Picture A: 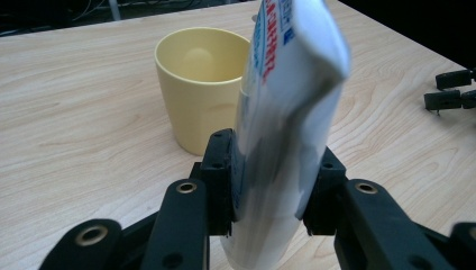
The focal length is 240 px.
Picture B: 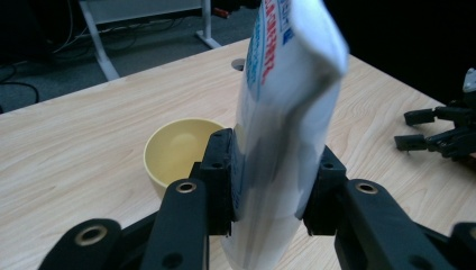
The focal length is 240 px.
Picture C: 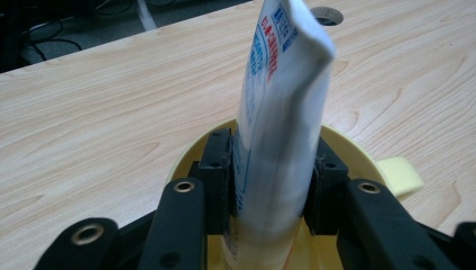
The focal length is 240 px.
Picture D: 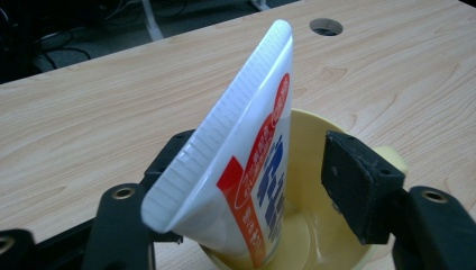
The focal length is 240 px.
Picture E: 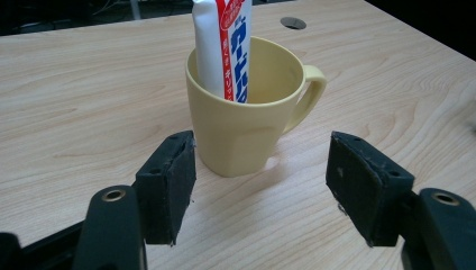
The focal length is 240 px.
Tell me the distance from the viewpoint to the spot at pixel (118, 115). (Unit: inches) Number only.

10.3

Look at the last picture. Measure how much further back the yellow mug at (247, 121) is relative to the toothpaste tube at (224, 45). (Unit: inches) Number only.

1.0

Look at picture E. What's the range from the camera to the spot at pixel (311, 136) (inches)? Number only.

10.9

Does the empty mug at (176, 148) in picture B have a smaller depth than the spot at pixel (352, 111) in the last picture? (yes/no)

Yes.

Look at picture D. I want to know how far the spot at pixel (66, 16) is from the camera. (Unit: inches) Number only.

57.5

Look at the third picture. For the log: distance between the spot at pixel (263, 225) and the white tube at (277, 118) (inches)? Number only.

1.5

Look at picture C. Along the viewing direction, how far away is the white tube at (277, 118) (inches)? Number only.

2.4

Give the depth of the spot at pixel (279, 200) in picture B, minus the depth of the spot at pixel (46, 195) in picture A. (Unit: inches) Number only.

-5.5

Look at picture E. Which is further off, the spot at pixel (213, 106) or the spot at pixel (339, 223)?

spot at pixel (339, 223)

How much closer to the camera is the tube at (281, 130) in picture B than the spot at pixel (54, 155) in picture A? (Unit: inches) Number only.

7.0

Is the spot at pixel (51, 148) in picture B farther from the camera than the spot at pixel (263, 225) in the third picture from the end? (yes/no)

Yes.

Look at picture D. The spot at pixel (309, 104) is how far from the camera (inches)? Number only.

10.7

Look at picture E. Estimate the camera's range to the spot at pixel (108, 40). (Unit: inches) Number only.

13.8

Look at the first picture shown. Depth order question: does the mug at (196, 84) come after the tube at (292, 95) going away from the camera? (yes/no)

Yes.

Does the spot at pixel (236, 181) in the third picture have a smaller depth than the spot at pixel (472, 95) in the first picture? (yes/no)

Yes.

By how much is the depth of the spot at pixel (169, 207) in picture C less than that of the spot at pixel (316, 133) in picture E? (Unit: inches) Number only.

8.6

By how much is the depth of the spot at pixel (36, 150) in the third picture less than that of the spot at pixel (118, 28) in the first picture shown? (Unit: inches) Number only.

7.3

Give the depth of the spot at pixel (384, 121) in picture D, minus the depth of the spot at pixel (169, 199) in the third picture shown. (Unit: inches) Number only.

7.5

